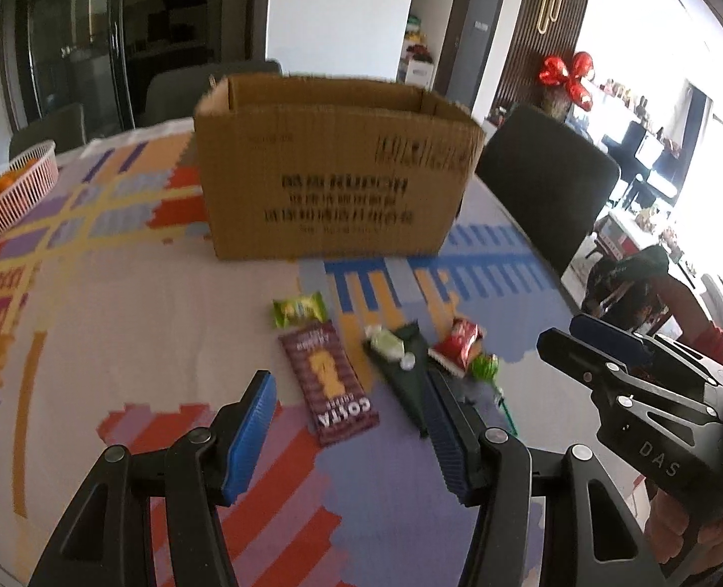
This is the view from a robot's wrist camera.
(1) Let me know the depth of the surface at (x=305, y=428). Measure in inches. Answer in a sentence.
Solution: The surface at (x=305, y=428) has a depth from the camera of 7.8 inches.
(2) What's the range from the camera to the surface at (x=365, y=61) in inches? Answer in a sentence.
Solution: The depth of the surface at (x=365, y=61) is 42.8 inches.
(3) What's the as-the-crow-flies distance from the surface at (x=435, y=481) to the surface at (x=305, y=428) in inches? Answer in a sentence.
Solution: A straight line from the surface at (x=435, y=481) to the surface at (x=305, y=428) would be 3.9 inches long.
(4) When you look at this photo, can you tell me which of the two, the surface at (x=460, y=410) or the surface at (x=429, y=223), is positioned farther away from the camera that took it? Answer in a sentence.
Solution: In this photo, of the surface at (x=460, y=410) and the surface at (x=429, y=223), the more distant one is the surface at (x=429, y=223).
